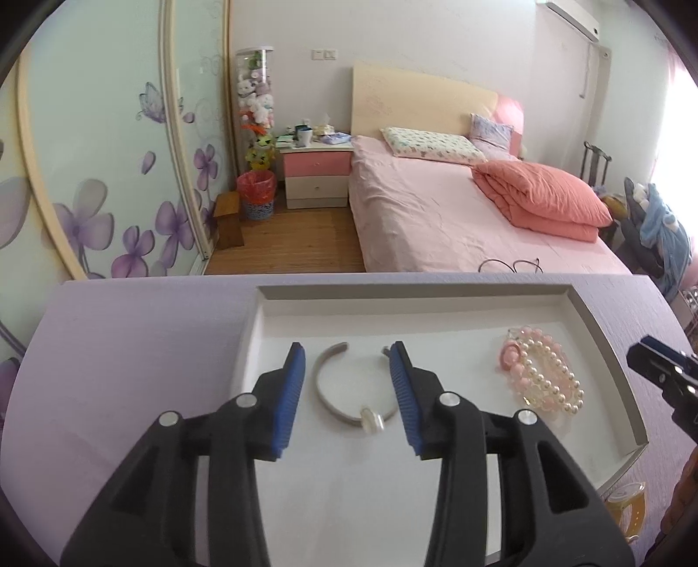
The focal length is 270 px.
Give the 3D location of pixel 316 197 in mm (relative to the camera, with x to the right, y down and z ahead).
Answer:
(-211, -596, 1758)

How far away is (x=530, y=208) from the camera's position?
905 mm

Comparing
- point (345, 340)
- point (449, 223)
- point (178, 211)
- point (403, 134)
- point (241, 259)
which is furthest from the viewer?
point (403, 134)

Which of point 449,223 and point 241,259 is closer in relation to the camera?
point 449,223

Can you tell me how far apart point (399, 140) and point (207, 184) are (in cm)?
118.5

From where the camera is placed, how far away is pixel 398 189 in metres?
1.14

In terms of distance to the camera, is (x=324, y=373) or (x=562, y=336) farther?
(x=562, y=336)

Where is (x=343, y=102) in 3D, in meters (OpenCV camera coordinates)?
(-0.027, -1.302, 1.602)

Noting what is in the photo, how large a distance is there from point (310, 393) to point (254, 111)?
181.5 cm

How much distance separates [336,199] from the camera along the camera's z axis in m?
1.78

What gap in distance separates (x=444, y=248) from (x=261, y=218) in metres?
1.27

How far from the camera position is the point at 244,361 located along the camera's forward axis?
0.16m

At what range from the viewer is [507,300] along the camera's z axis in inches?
8.89

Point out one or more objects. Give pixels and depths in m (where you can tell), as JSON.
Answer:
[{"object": "floral wardrobe", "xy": [108, 174]}, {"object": "white tray", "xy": [436, 292], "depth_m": 0.218}, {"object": "silver cuff bangle", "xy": [340, 407]}, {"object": "pink bed", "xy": [458, 210], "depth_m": 1.040}, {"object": "nightstand", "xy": [316, 174], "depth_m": 1.648}]

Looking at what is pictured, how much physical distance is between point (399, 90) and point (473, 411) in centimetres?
204.4

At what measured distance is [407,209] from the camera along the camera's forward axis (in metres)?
1.00

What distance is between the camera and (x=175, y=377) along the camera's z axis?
16.9 centimetres

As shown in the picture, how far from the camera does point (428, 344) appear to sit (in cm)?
20.4
